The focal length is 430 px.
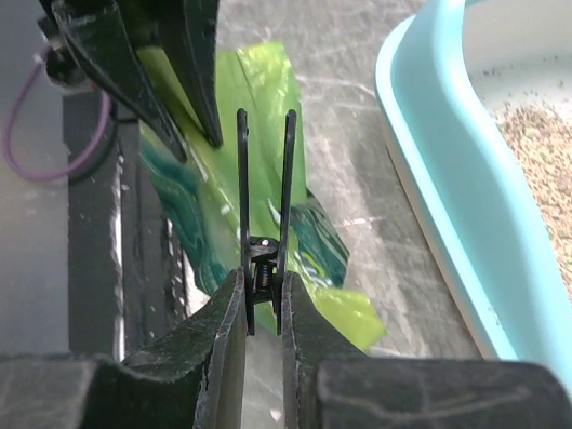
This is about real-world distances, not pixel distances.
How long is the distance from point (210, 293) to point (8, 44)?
44.7 cm

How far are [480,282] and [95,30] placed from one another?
294mm

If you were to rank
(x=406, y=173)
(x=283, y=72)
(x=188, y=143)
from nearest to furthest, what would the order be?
(x=188, y=143)
(x=283, y=72)
(x=406, y=173)

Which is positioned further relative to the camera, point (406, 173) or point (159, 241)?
point (159, 241)

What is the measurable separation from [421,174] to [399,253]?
10.5 centimetres

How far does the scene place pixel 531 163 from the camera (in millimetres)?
445

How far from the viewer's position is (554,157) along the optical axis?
17.60 inches

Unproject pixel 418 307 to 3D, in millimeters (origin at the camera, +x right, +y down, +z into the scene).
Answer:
(129, 90, 410)

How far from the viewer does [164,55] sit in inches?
9.73

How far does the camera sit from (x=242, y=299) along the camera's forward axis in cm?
11.8

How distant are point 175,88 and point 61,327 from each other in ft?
0.935

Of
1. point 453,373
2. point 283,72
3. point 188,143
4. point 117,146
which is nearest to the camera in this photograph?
point 453,373

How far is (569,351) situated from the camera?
26.8 centimetres

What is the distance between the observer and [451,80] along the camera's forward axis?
1.006ft

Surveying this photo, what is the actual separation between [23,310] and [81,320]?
0.205 feet

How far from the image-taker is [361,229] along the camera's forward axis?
0.439 metres

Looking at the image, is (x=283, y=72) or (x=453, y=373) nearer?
(x=453, y=373)

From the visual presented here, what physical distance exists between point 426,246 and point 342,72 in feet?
0.737

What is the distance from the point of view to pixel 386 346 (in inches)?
15.72

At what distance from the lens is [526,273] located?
274mm

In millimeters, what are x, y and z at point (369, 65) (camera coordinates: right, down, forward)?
(98, -175, 506)

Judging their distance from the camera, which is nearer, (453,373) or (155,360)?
(453,373)

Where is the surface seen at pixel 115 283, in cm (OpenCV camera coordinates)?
(-17.2, 7.0, 42.2)
